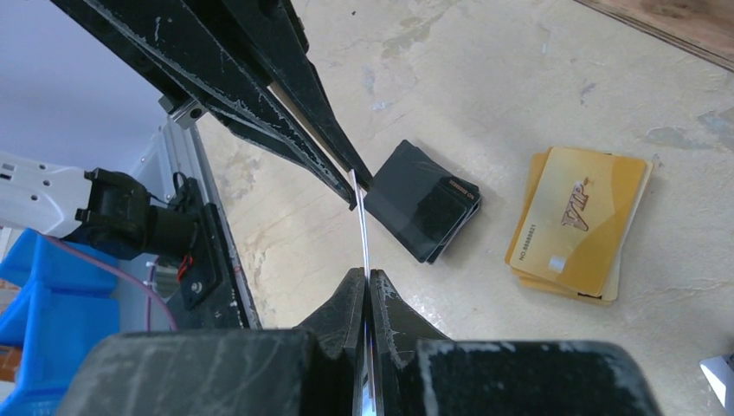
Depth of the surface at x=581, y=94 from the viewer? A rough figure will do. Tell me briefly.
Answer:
About 11 inches from the camera.
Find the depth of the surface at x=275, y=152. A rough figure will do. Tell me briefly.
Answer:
Depth: 7 inches.
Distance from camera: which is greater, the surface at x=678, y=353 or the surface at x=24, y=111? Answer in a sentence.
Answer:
The surface at x=24, y=111 is further.
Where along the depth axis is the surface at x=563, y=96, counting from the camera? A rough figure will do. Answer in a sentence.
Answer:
It's about 11 inches away.
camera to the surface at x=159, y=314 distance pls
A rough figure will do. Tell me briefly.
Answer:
Roughly 21 inches.
